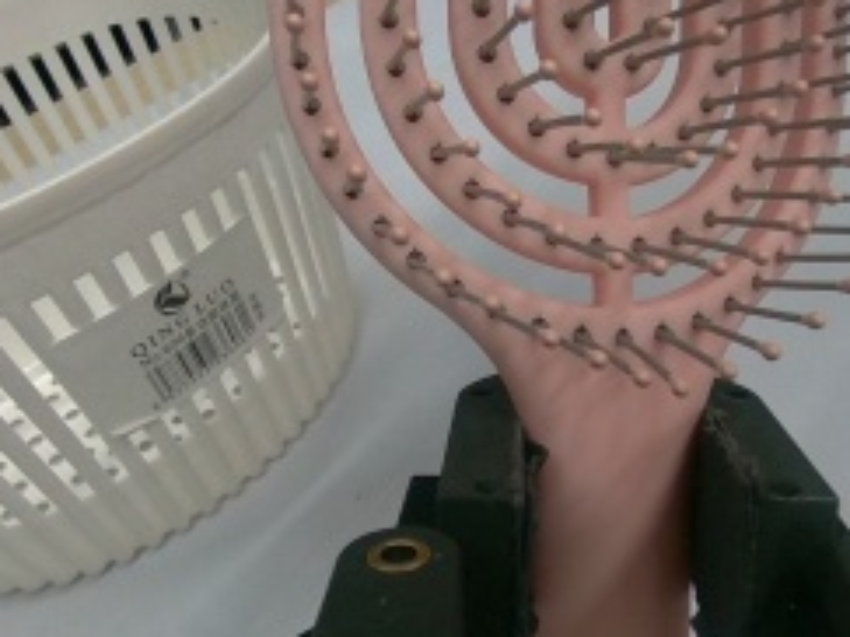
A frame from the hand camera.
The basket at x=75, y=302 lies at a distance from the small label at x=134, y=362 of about 1.9 cm.
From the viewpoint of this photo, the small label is 15.7 cm away.
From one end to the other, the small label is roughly 4.9 cm.
